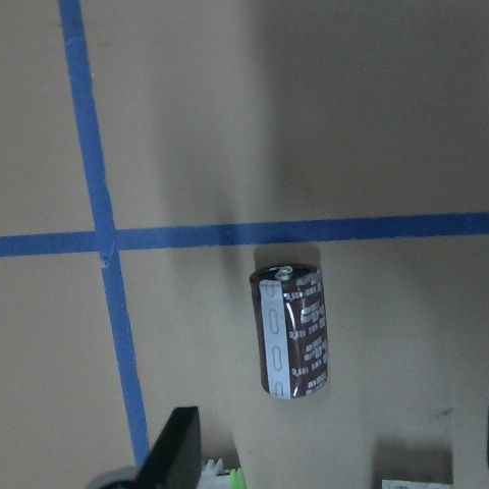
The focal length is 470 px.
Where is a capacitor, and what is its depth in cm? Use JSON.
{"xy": [289, 331], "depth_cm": 18.8}
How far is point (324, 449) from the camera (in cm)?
23.3
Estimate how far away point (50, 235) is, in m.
0.22
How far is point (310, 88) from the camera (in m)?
0.20
